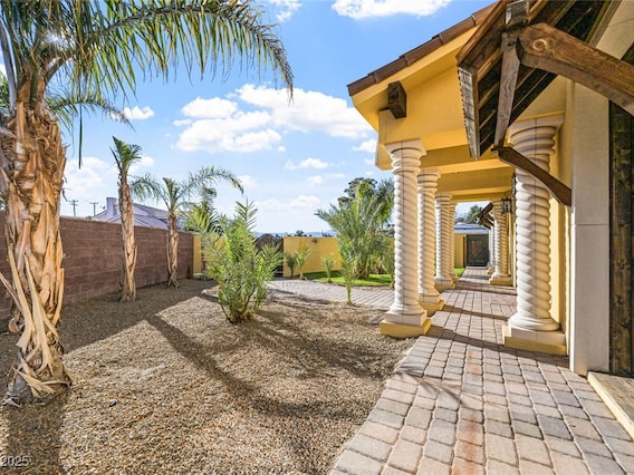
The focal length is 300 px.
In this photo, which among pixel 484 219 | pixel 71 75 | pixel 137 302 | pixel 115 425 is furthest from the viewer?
pixel 484 219

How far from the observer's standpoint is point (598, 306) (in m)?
3.00

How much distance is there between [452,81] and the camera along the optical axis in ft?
13.4

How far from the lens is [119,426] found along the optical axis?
7.85ft

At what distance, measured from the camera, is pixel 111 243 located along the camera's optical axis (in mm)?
8343

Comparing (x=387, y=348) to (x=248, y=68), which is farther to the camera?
(x=387, y=348)

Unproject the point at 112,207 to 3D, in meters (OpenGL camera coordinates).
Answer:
(-15.03, 2.17, -22.64)

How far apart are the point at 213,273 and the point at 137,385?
2677mm

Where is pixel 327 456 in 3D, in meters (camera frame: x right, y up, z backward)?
(0.07, -1.48, -2.04)

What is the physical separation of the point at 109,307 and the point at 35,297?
484 cm

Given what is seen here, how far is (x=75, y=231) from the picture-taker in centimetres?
713

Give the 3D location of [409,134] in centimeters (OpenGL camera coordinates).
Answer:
(139, 155, -452)

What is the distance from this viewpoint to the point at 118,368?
356cm

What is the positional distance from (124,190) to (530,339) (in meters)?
9.06

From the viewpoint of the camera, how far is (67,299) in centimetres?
685

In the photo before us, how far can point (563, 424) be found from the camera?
7.53ft

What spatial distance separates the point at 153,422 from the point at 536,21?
3.91 metres

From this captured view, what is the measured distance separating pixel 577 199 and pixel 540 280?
126 centimetres

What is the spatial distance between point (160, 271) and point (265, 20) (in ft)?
32.0

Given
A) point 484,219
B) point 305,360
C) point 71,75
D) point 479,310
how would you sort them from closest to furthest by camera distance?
point 71,75, point 305,360, point 479,310, point 484,219

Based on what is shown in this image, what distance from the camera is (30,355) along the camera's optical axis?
2767 millimetres

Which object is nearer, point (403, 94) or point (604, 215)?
point (604, 215)

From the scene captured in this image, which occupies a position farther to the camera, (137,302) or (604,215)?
(137,302)
